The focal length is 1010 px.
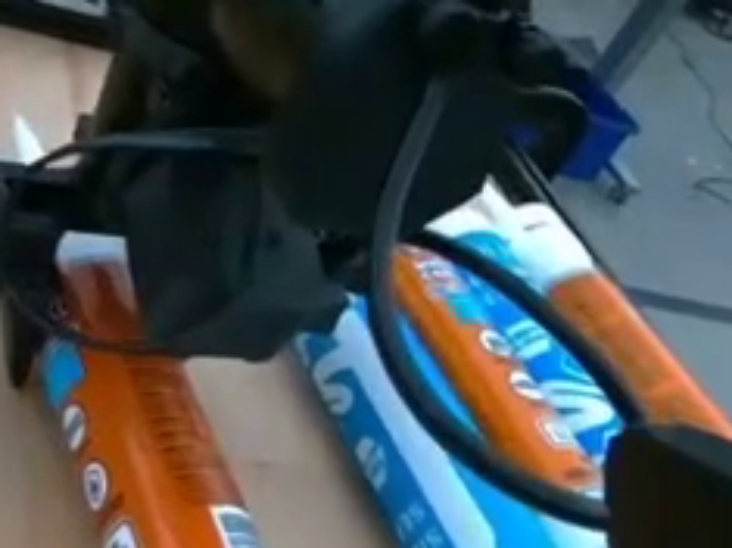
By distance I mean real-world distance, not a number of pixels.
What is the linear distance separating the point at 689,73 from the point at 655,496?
170.35 inches

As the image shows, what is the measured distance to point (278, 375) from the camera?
0.45 meters

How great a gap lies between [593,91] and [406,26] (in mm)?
2862

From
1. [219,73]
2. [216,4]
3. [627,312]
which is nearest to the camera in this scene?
[216,4]

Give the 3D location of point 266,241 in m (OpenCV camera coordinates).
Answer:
(-0.029, -0.009, 0.290)

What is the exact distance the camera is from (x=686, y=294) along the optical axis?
8.949 feet

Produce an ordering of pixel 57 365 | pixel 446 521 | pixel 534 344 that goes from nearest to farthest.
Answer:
1. pixel 57 365
2. pixel 446 521
3. pixel 534 344

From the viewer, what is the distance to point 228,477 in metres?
0.32

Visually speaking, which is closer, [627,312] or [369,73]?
[369,73]

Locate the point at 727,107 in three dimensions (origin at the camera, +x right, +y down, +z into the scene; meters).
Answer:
(1.268, -0.606, 4.064)

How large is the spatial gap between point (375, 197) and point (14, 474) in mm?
174

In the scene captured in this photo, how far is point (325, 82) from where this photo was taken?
226mm

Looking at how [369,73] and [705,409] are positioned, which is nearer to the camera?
[369,73]

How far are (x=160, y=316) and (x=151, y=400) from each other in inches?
1.62

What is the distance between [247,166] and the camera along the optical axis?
0.28 metres

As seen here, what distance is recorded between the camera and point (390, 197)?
23.7 centimetres

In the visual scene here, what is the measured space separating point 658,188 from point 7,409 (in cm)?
299.7

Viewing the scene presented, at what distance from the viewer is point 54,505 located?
33.5cm

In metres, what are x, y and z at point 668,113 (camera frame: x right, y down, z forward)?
(0.984, -0.543, 3.738)

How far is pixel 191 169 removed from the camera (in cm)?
28.5

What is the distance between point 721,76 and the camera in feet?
14.25

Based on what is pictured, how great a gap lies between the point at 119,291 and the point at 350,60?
14.7 cm
